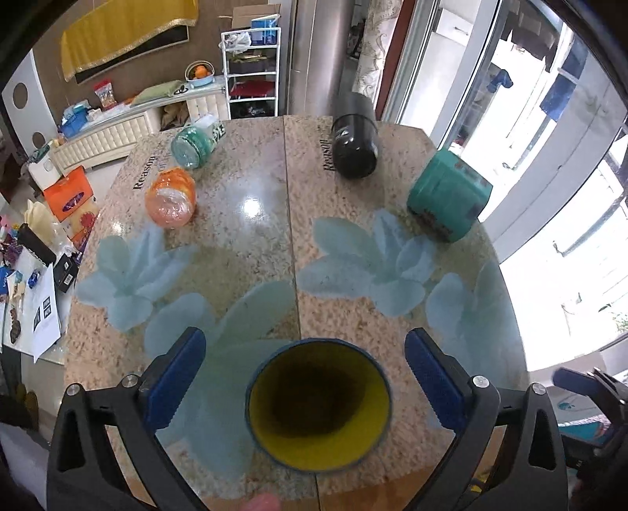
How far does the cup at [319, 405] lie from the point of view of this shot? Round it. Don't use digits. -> nineteen centimetres
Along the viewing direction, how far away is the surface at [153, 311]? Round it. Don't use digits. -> twenty-two centimetres
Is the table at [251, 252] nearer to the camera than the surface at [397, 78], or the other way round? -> the table at [251, 252]
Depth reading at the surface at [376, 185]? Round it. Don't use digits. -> thirty-four centimetres
